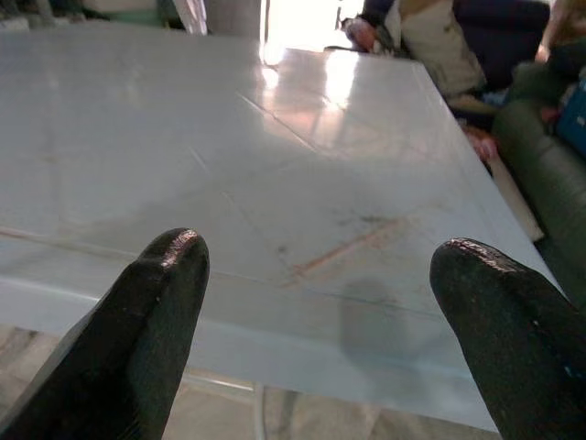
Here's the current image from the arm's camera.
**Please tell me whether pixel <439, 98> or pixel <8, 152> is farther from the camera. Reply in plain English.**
pixel <439, 98>

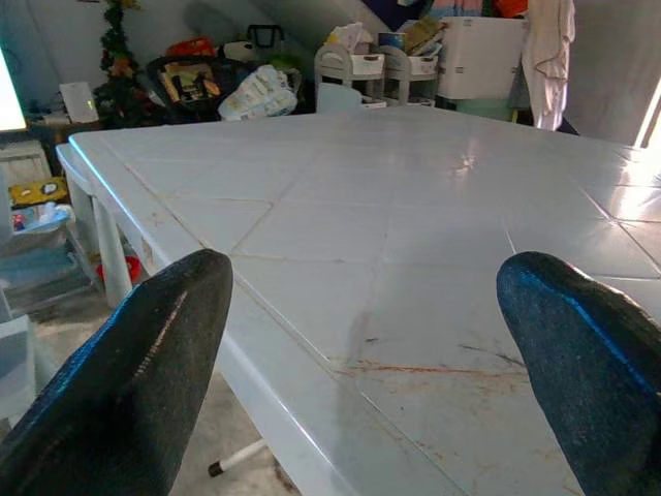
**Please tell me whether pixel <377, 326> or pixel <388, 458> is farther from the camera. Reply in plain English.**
pixel <377, 326>

